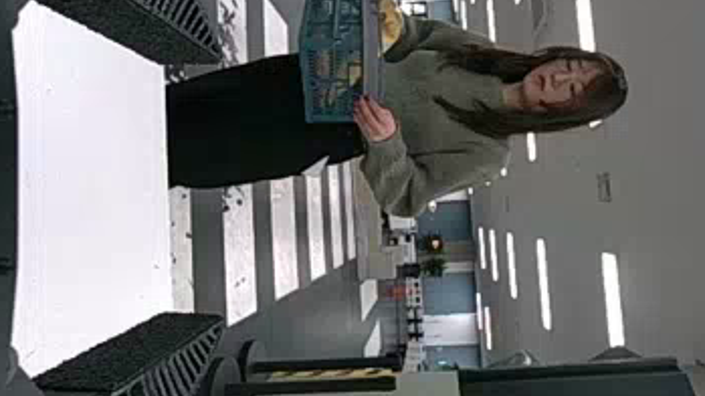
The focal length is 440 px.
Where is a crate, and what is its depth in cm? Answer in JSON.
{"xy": [350, 71], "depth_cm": 98.3}
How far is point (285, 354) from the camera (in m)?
3.20
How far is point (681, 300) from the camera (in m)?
2.81
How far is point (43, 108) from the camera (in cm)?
41.3
